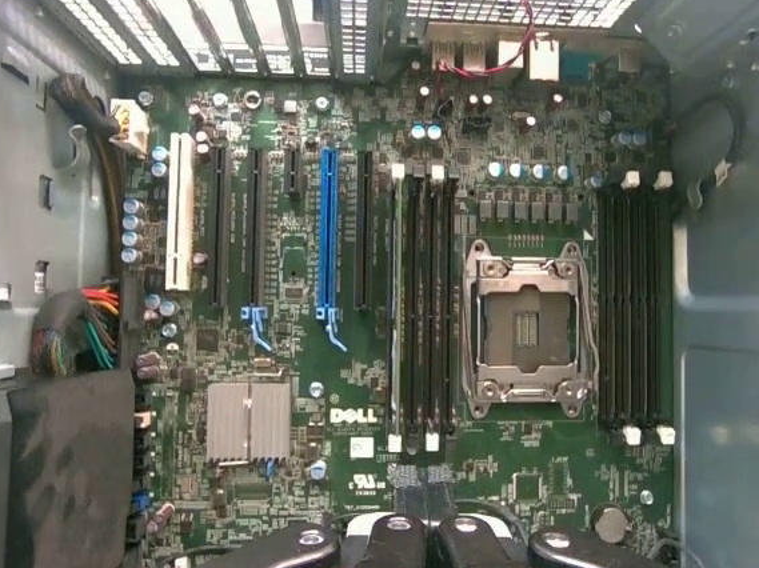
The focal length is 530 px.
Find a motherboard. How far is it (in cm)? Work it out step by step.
Location: (394, 322)
Edge pixels: (145, 313), (668, 308)
Size in the image = sqrt((668 - 145)^2 + (313 - 308)^2) = 523 px
True size ≈ 30.1 cm
Distance = focal length * true size / size in the image = 530 * 30.1 / 523 = 30.5 cm
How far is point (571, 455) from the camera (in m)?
0.31
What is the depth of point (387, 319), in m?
0.30
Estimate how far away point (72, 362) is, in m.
0.23
